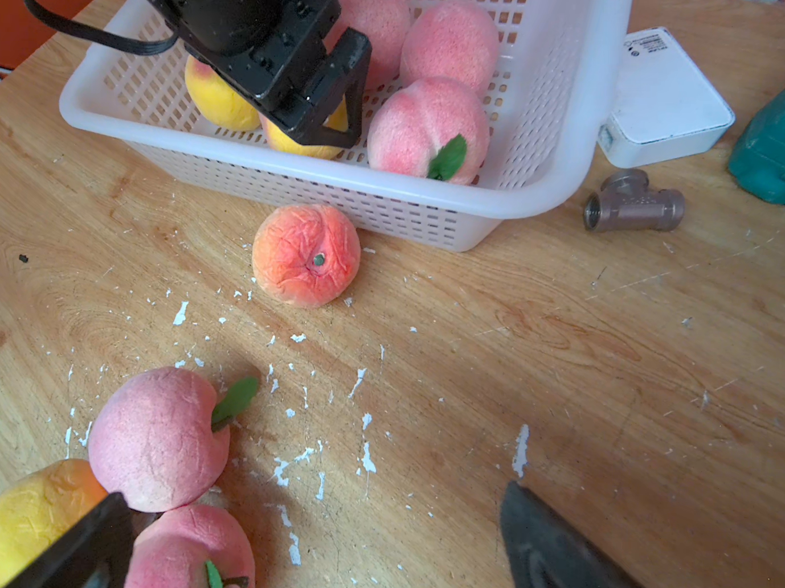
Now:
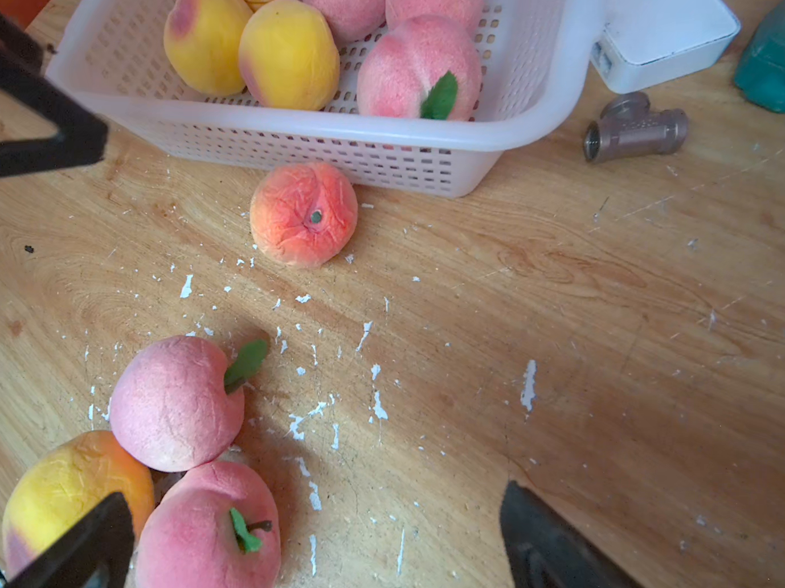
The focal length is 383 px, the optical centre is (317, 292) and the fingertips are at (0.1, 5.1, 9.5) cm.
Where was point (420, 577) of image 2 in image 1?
out of view
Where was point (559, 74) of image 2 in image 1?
[567, 152]
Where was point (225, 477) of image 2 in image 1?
[203, 524]
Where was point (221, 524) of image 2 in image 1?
[195, 577]
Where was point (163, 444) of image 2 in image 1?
[142, 484]
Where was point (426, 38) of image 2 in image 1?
[438, 99]
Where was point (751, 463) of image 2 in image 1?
[742, 554]
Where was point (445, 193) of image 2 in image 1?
[447, 246]
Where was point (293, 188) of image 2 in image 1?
[298, 230]
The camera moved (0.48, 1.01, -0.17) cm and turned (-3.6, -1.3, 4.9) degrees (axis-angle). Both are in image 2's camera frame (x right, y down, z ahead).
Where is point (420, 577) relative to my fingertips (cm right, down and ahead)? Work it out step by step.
In image 1: out of view, so can't triangulate
Estimated depth ≈ 20.8 cm
Right of the camera ≈ 5.6 cm
Down from the camera ≈ 14.5 cm
Offset = (right, down, depth) − fingertips = (5.6, 14.5, 20.8) − (0.1, 5.1, 9.5) = (5.5, 9.4, 11.3) cm
Is that point where the fingertips would close? no
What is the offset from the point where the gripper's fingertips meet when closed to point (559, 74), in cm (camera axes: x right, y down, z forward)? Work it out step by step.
In image 1: (567, 152)
Lens distortion: small, but non-square pixels can throw off triangulation
Estimated depth ≈ 17.1 cm
Right of the camera ≈ 10.9 cm
Down from the camera ≈ -9.1 cm
Offset = (right, down, depth) − fingertips = (10.9, -9.1, 17.1) − (0.1, 5.1, 9.5) = (10.8, -14.2, 7.6) cm
Is that point where the fingertips would close? no
